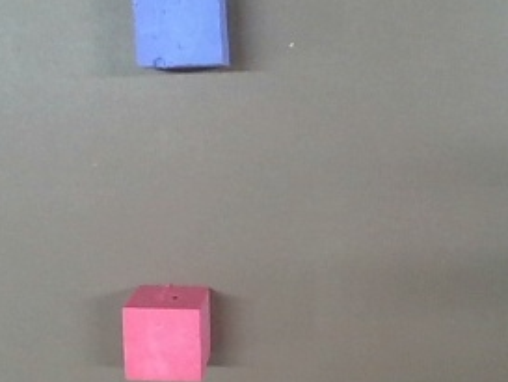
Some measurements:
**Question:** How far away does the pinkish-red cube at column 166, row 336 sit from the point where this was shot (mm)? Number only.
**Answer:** 550

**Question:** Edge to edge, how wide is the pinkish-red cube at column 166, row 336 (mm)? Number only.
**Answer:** 67

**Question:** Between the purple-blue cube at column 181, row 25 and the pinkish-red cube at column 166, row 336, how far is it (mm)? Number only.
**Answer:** 229

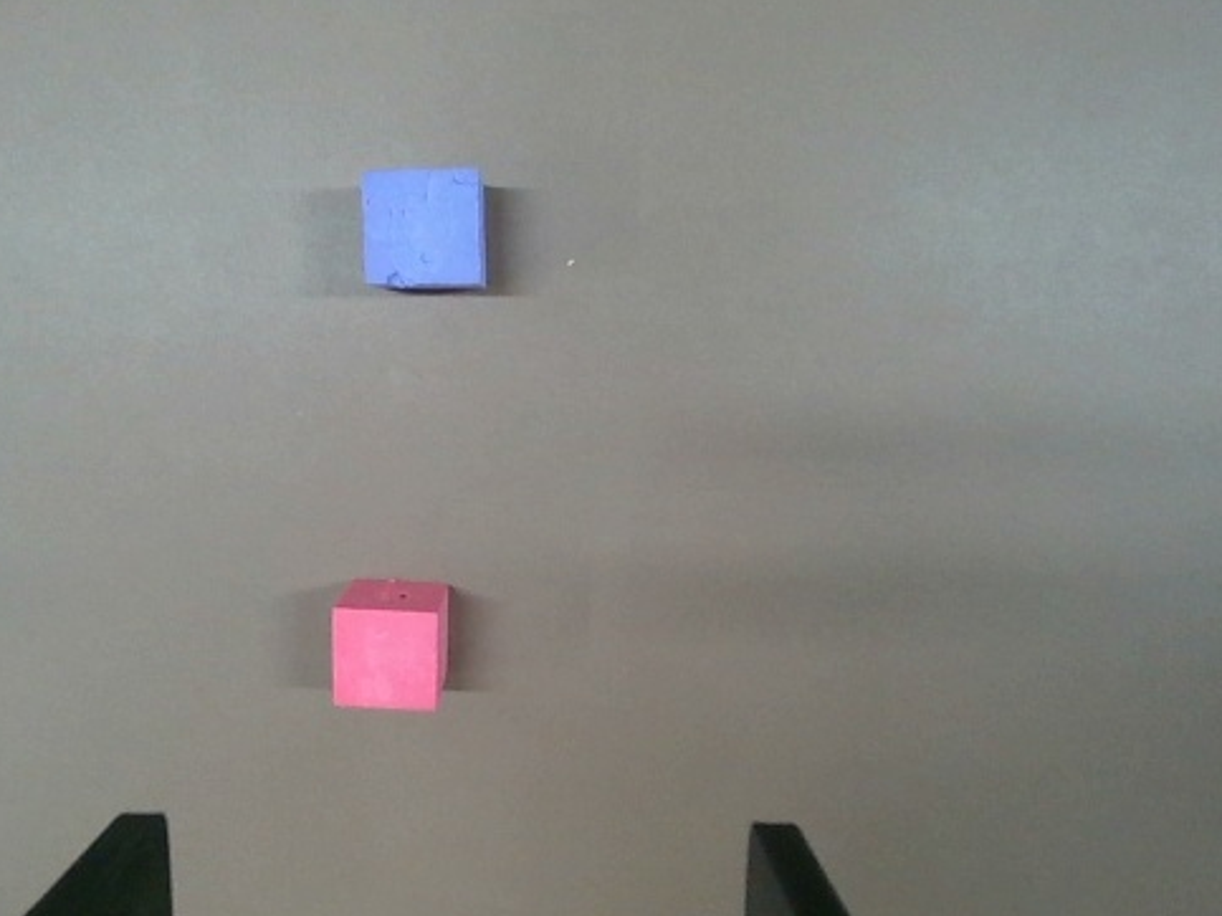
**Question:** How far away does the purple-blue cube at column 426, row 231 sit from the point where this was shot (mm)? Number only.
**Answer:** 512

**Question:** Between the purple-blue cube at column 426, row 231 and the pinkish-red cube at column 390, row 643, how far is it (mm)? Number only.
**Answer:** 226

